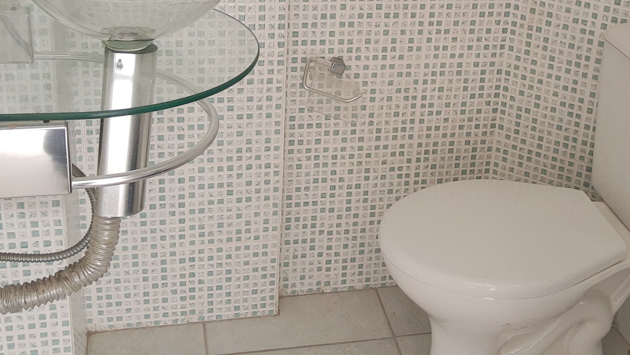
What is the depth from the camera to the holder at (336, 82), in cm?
190.6
